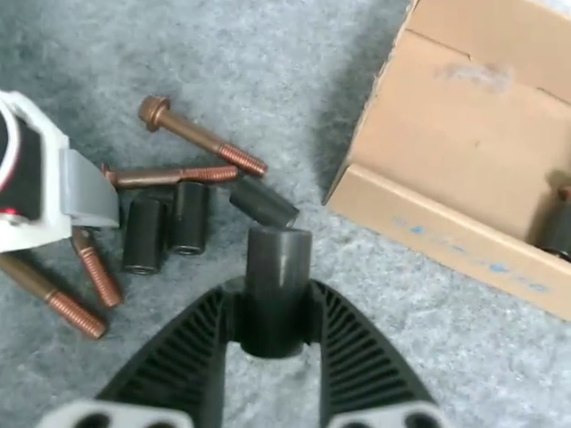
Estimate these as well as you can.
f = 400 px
Looking at the surface at (118,415) and the black sleeve located at (277,259), what sits nearer the lens is the surface at (118,415).
The surface at (363,265) sits 21.9 centimeters from the camera.
Seen from the camera, the surface at (457,359) lies at a depth of 20.9 centimeters.
The depth at the surface at (87,25) is 24.4 centimeters.
The surface at (538,349) lies at roughly 21.7 centimeters from the camera.
